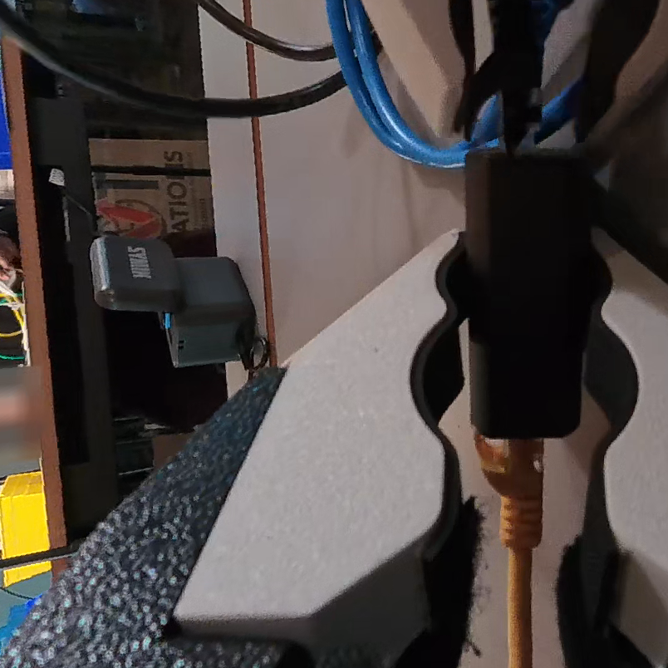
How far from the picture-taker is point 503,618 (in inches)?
7.85

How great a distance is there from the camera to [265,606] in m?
0.07

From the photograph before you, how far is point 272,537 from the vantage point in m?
0.08

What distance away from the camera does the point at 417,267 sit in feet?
0.38

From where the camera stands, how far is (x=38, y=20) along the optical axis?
12.276 ft

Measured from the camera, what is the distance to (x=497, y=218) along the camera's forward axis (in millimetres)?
109

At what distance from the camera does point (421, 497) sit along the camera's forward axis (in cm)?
7.6
